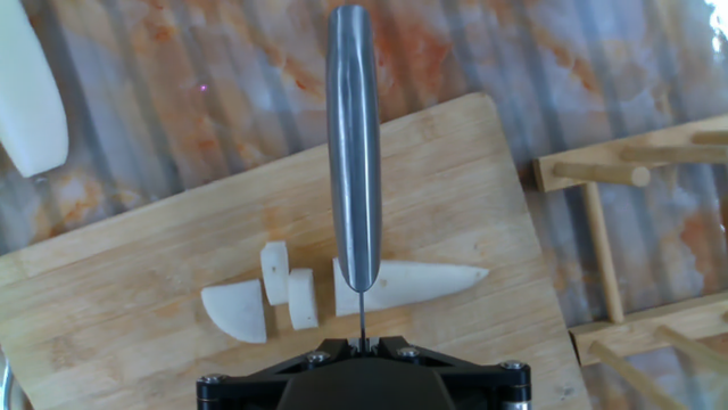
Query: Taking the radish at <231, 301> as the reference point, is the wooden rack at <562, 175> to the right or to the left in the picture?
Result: Right
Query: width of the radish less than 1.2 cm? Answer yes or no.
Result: No
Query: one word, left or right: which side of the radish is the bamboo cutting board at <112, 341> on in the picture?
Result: Left
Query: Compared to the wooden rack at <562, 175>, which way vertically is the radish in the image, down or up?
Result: Down
